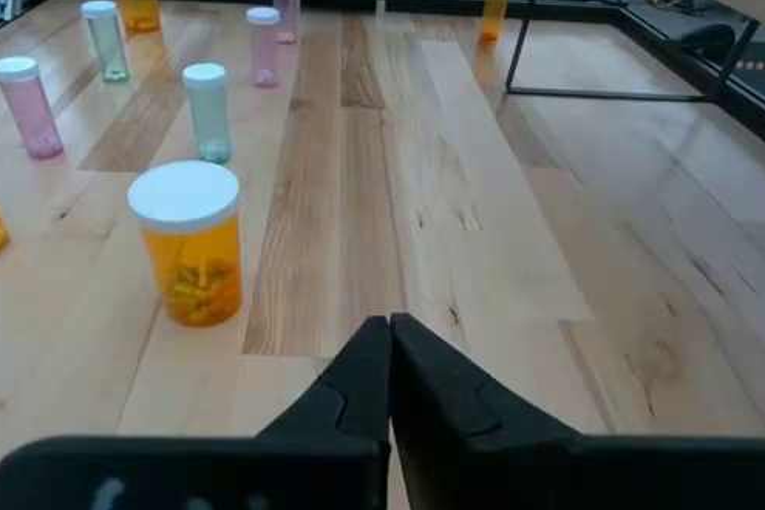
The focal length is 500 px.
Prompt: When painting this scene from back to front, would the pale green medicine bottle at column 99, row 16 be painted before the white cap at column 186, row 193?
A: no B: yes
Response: B

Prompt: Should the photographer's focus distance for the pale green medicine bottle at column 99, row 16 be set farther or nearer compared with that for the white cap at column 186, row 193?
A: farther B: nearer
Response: A

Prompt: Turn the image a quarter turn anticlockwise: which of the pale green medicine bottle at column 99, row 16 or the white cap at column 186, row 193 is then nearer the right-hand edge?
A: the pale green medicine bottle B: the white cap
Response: B

